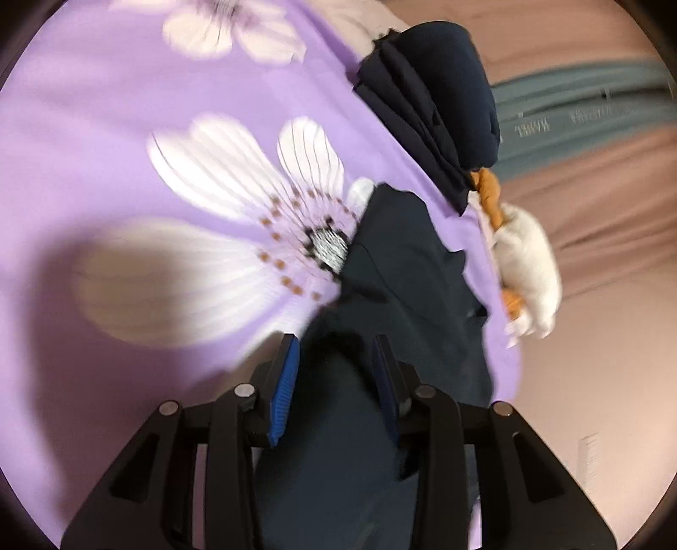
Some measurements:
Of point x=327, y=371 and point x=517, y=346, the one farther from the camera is point x=517, y=346.
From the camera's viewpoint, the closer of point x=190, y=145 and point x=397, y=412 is point x=397, y=412.
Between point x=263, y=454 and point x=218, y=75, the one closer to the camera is point x=263, y=454.
